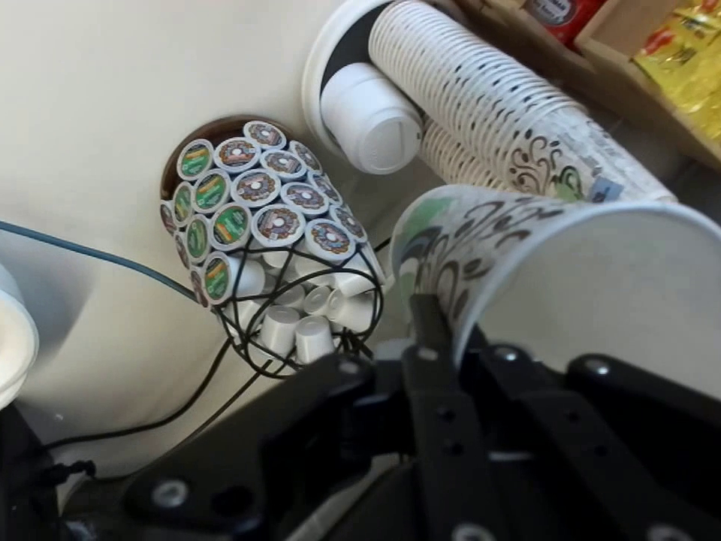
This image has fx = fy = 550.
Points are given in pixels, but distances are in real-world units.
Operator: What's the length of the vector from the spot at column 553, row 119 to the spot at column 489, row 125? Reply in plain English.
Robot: My estimate is 2.2 in.
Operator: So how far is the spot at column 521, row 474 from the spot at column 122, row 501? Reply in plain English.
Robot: Looks like 2.5 in.
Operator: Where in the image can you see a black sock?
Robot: No black sock in view, so I can't say.
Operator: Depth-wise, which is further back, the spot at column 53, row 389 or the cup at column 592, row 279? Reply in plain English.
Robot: The spot at column 53, row 389 is farther.
